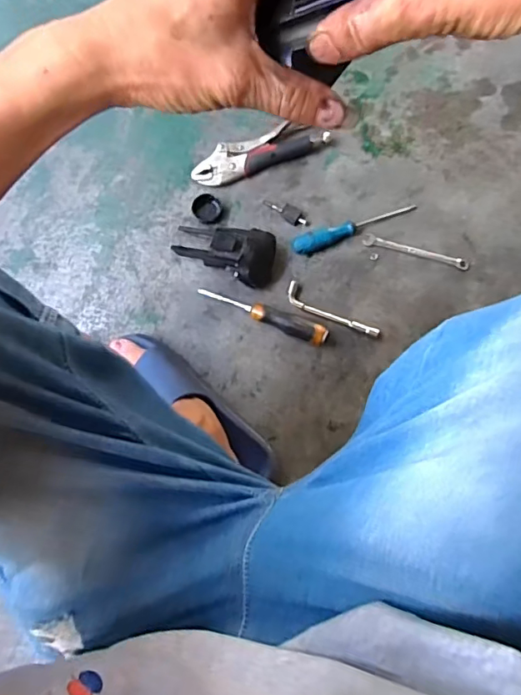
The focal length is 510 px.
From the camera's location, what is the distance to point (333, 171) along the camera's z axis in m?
0.775

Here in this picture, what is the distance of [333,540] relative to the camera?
0.341 metres

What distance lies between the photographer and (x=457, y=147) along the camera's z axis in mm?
774

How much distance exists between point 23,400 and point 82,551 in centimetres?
11.9

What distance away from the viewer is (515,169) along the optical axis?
0.767 meters

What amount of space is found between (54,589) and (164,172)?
612 mm

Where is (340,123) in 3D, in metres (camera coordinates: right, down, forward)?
(0.044, -0.124, 0.273)

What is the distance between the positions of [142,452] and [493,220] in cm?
63.5

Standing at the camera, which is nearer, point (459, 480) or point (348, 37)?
point (348, 37)

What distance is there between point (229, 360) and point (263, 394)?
0.068m

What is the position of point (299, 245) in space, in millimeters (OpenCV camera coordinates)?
(57, -151, 740)

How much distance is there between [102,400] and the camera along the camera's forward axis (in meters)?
0.362

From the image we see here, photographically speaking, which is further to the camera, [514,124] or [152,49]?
[514,124]

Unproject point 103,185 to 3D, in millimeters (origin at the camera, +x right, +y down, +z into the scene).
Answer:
(-246, -257, 793)

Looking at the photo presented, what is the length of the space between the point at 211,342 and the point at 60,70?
0.529 m

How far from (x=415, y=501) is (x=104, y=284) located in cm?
58.8

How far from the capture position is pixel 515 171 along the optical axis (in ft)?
2.515

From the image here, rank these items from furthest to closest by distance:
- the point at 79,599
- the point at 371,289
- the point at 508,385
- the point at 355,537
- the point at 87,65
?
the point at 371,289, the point at 79,599, the point at 355,537, the point at 508,385, the point at 87,65

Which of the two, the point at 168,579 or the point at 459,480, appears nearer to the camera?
the point at 459,480

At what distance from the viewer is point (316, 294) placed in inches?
29.33

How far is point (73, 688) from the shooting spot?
0.260m

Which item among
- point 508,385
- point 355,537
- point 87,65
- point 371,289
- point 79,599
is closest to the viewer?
point 87,65

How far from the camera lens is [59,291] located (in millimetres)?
768
